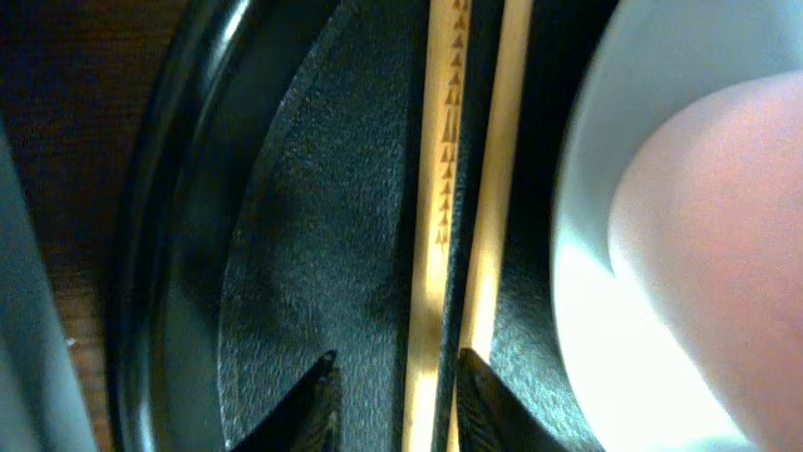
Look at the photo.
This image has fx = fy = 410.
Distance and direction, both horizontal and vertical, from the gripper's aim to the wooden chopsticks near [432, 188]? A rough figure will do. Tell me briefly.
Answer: Approximately 8 mm to the right and 39 mm up.
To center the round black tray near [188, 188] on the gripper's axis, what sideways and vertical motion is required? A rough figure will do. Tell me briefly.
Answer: 43 mm to the left and 43 mm up, roughly.
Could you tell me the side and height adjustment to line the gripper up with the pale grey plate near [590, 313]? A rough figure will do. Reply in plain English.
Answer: Needs 46 mm to the right and 11 mm up to point at the pale grey plate near [590, 313].
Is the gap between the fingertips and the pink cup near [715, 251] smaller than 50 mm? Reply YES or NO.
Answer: NO
